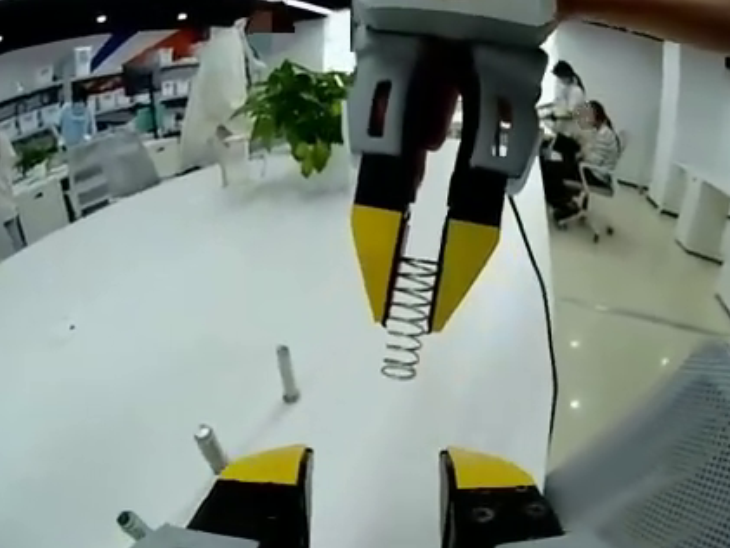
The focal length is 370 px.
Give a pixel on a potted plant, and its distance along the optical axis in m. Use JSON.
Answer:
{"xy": [297, 111], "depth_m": 0.748}

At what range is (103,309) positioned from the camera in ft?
1.459

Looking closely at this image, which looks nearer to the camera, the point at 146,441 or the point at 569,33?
the point at 146,441

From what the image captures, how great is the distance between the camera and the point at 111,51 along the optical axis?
12.477 ft

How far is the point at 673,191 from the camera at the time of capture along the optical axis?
327.0cm

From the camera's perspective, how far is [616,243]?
2.762 metres

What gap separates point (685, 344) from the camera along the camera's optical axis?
151.8cm

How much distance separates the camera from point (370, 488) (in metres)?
0.238

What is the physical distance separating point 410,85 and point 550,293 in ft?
1.409

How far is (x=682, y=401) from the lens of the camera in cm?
14.6

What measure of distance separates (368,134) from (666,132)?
5.097 m

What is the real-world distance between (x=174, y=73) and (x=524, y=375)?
583.7 cm

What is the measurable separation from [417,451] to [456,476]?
0.646ft

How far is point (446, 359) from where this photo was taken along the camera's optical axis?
0.364 m

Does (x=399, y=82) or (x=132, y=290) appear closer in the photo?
(x=399, y=82)

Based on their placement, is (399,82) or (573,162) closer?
(399,82)

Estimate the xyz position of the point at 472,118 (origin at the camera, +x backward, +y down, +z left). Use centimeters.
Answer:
(-14.0, -6.6, -4.5)

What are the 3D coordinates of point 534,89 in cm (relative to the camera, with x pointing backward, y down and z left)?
(-12.9, -7.9, -7.1)

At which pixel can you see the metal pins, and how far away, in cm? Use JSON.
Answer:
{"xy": [210, 446], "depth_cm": 21.8}
